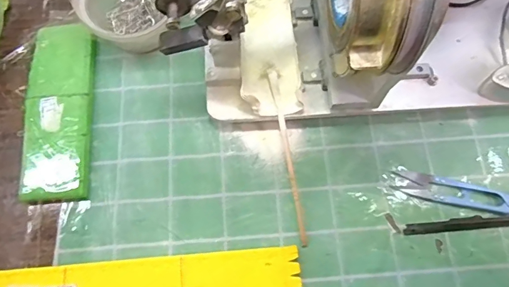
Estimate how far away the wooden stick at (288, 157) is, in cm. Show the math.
Endpoints: (270, 68), (304, 246)
Physical size ≈ 16.1 cm
Apparent size = √((304 - 270)² + (246 - 68)²) = 181 px
Focal length ≈ 400 px
Distance = focal length × physical size / apparent size = 400 × 16.1 / 181 = 35.6 cm
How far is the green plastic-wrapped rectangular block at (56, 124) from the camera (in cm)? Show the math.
Endpoints: (61, 24), (53, 202)
Physical size ≈ 16.8 cm
Apparent size = √((61 - 53)² + (202 - 24)²) = 178 px
Distance = focal length × physical size / apparent size = 400 × 16.8 / 178 = 37.8 cm
